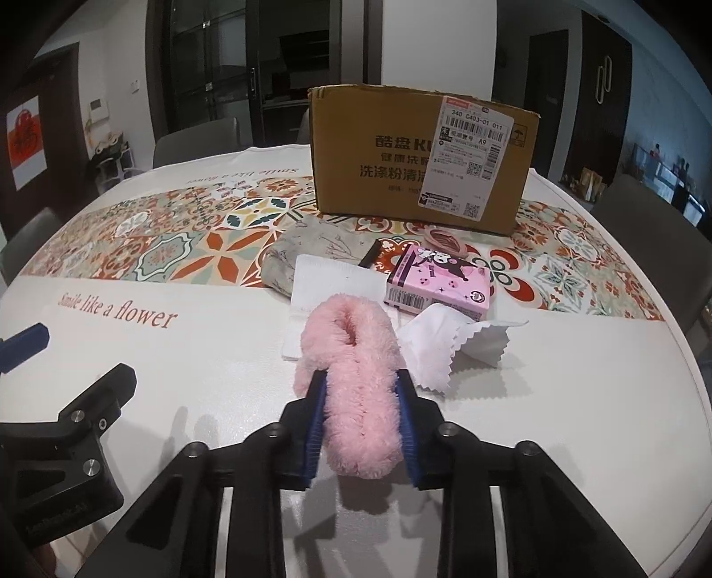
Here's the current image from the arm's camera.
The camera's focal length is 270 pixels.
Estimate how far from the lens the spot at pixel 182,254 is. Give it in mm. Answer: It's roughly 257 millimetres from the lens.
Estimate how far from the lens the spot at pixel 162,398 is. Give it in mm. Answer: It's roughly 140 millimetres from the lens.
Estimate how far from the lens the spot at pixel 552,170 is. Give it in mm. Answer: It's roughly 1945 millimetres from the lens.
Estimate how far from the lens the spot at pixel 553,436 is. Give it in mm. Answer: It's roughly 125 millimetres from the lens.
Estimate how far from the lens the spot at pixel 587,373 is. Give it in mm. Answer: It's roughly 154 millimetres from the lens.
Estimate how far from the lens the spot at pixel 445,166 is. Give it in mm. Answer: It's roughly 240 millimetres from the lens.
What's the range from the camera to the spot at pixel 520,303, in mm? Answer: Roughly 206 millimetres.
